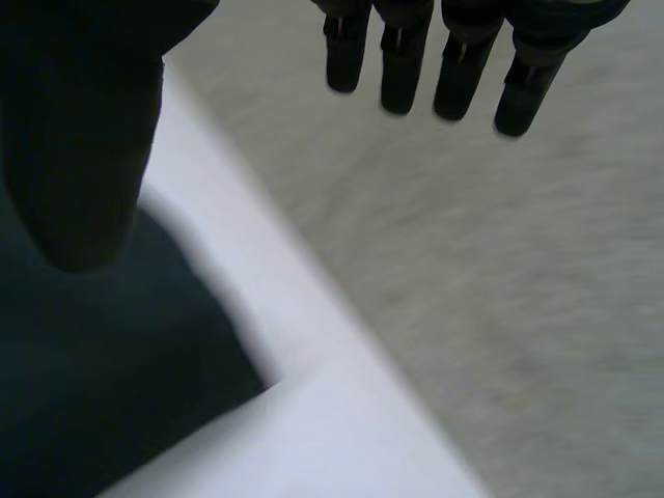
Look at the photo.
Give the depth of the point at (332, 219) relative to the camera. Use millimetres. Roughly 667 mm.
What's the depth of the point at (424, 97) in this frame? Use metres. Approximately 0.594 m.
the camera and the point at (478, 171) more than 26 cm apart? Yes
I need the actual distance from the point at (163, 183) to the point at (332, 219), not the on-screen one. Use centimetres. It's about 26.1 cm.
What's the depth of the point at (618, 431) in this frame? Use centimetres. It's 51.6 cm away.
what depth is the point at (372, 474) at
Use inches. 17.8 in.
